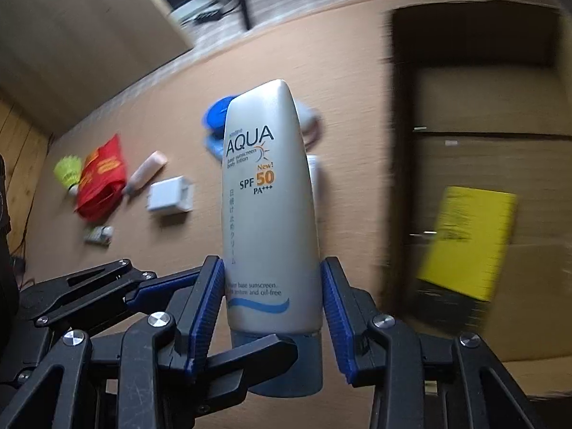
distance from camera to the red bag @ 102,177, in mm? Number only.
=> 379
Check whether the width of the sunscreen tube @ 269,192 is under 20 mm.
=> Nope
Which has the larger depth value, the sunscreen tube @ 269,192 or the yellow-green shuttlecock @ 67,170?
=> yellow-green shuttlecock
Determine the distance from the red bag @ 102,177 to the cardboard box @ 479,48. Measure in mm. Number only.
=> 471
